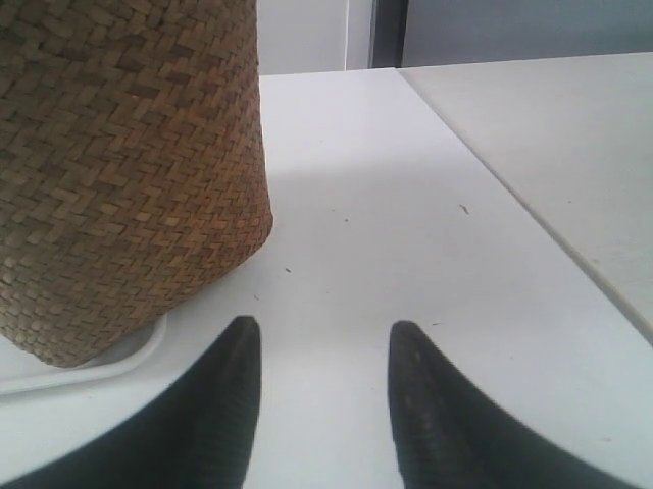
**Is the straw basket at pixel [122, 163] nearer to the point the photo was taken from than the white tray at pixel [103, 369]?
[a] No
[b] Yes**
[b]

